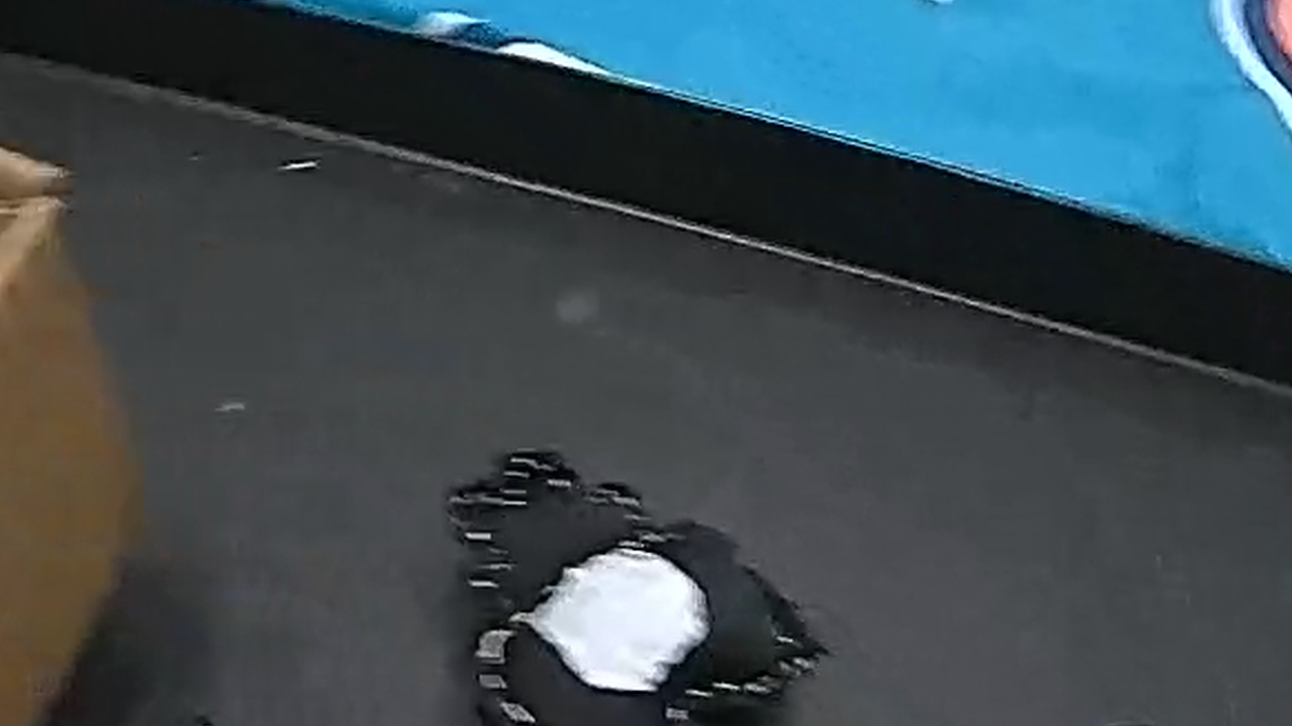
1. What gripper opening do I need for the small black soft toy?
[A] 2 cm [B] 6 cm [C] 9 cm [D] 4 cm
[B]
2. How far from the camera would you say the small black soft toy is?
[A] 39 cm [B] 28 cm
[B]
3. i need the depth for the black tray
[A] 33 cm [B] 66 cm
[A]
